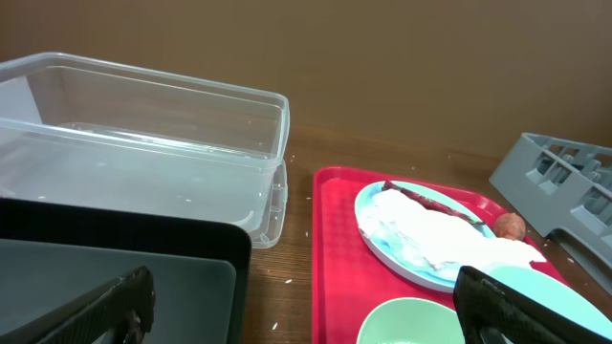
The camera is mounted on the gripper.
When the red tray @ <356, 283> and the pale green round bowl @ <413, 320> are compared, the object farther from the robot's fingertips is the red tray.
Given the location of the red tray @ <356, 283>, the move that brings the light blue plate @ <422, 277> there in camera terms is 68 mm left, 4 mm down and 4 mm back.
